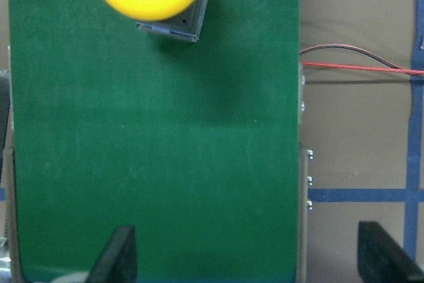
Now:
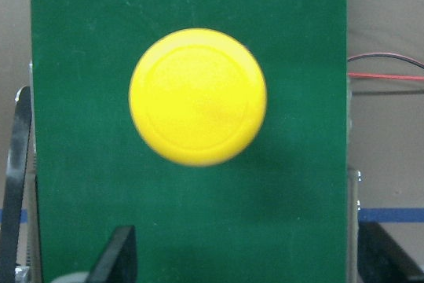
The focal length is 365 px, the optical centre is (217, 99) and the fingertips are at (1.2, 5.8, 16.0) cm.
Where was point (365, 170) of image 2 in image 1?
[320, 153]
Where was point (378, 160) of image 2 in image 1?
[334, 144]
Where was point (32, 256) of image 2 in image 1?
[10, 229]
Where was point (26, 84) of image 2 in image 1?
[5, 66]
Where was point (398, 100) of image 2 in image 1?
[352, 88]
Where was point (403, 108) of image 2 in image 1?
[357, 96]
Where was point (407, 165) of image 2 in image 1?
[361, 149]
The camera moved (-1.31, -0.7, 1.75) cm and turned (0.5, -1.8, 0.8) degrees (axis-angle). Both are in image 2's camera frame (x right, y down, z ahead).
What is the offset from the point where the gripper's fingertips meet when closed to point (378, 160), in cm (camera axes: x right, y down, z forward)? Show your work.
Same point in image 1: (334, 144)
Lens distortion: small
With the camera's turn undone = (334, 144) rotated by (-0.5, 1.8, -0.8) degrees = (348, 146)
Disparity in x = 348 − 378 = -30 px
Pixels from centre = 348 − 217 = 131 px
Depth = (focal length × move right − pixels from centre × move ahead) ÷ disparity = (365 × (-1.31) − 131 × 1.75) ÷ (-30) = (-478.15 − 229.25) ÷ (-30) = -707.4 ÷ (-30) = 23.6 cm
Right of the camera = (x − centre x) × depth ÷ focal length = (378 − 217) × 23.6 ÷ 365 = 10.4 cm
Down from the camera = (y − centre y) × depth ÷ focal length = (160 − 99) × 23.6 ÷ 365 = 3.9 cm
From the fingertips = (right, down, depth) − fingertips = (10.4, 3.9, 23.6) − (1.2, 5.8, 16.0) = (9.2, -1.9, 7.6) cm
Between the fingers? no
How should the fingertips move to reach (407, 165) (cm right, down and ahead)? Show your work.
Same point in image 1: (361, 149)
Lens distortion: small
With the camera's turn undone = (361, 149) rotated by (-0.5, 1.8, -0.8) degrees = (375, 151)
Disparity in x = 375 − 407 = -32 px
Pixels from centre = 375 − 217 = 158 px
Depth = (focal length × move right − pixels from centre × move ahead) ÷ disparity = (365 × (-1.31) − 158 × 1.75) ÷ (-32) = (-478.15 − 276.5) ÷ (-32) = -754.65 ÷ (-32) = 23.6 cm
Right of the camera = (x − centre x) × depth ÷ focal length = (407 − 217) × 23.6 ÷ 365 = 12.3 cm
Down from the camera = (y − centre y) × depth ÷ focal length = (165 − 99) × 23.6 ÷ 365 = 4.3 cm
From the fingertips = (right, down, depth) − fingertips = (12.3, 4.3, 23.6) − (1.2, 5.8, 16.0) = (11.1, -1.5, 7.6) cm
Between the fingers? no
